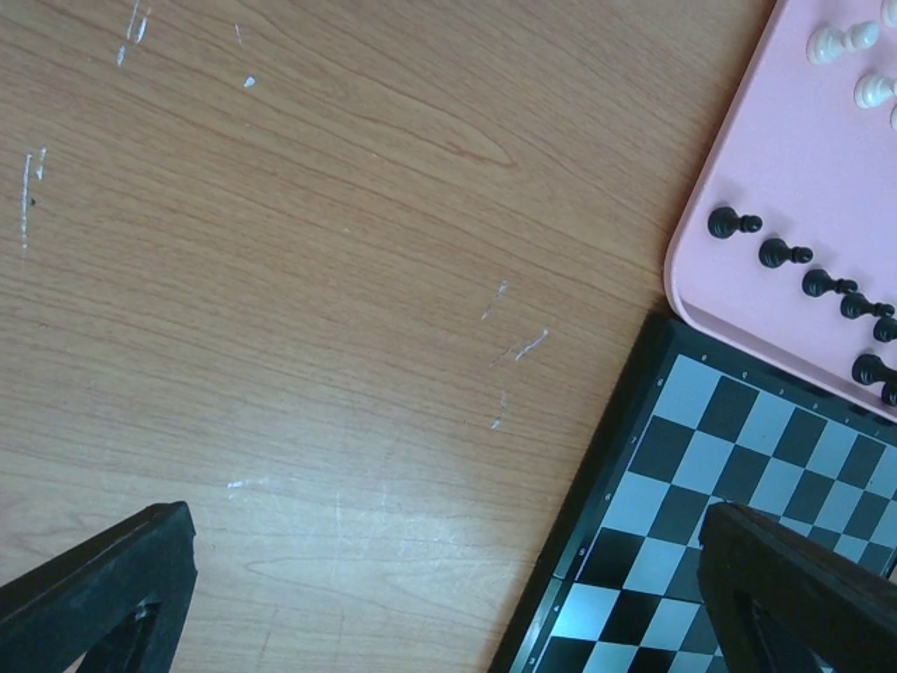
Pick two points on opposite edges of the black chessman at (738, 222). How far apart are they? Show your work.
Actual span ≈ 2.4 cm
Opposite edges: (708, 222), (761, 222)
Apparent span = 761 − 708 = 53 px
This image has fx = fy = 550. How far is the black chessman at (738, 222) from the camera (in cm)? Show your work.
Distance = focal length × actual span ÷ apparent span = 550 × 2.4 ÷ 53 = 24.9 cm
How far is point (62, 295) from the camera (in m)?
0.190
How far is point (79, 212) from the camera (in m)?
0.186
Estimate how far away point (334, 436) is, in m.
0.236
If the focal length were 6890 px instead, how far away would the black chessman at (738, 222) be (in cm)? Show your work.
Distance = focal length × actual span ÷ apparent span = 6890 × 2.4 ÷ 53 = 312.0 cm
